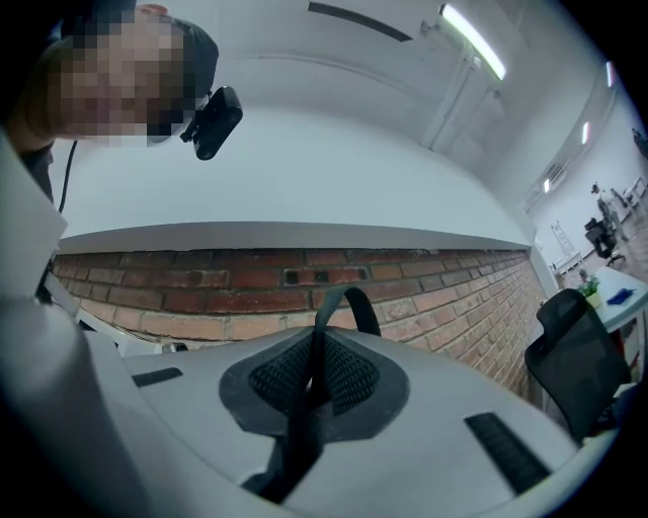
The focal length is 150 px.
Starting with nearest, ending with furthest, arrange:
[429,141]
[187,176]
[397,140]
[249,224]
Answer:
[249,224]
[187,176]
[397,140]
[429,141]

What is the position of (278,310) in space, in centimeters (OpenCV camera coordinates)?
(-9.1, 11.9, 31.8)

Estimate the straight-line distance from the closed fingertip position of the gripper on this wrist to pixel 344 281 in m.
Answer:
0.29

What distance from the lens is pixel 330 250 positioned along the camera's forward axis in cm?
43.2

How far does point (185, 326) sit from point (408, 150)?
150.3 centimetres

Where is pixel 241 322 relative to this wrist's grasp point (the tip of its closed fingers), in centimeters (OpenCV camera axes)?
(-16.0, 8.7, 18.0)

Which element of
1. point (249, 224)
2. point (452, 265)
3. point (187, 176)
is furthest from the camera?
point (452, 265)

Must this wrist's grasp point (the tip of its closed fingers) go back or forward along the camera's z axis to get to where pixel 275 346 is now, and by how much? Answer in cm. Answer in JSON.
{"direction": "back", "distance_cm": 3.0}

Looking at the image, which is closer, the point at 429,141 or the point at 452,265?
the point at 452,265

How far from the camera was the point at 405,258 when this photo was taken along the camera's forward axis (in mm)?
477

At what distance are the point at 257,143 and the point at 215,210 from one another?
38.5 centimetres

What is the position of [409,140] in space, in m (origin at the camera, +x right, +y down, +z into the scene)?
(0.955, -1.246, 1.278)

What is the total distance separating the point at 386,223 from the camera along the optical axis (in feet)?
1.10

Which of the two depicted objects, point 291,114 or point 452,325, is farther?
point 291,114

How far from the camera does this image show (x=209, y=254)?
34.9 centimetres

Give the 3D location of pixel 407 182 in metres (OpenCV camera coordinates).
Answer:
(0.338, -0.286, 0.518)

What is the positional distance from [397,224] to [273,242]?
29.2 centimetres

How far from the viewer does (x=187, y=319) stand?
25.8 cm

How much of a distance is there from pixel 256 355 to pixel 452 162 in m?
2.58

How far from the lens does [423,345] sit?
328 mm

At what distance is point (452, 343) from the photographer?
34.0 cm

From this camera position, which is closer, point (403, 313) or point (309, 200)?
point (309, 200)

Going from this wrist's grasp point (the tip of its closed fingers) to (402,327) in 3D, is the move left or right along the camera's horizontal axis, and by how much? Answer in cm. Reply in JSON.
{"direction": "right", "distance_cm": 21.8}

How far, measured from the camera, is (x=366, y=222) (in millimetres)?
320

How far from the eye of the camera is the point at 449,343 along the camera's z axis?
1.113 feet

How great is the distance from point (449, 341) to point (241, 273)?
2.013 ft

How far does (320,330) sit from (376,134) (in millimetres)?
1371
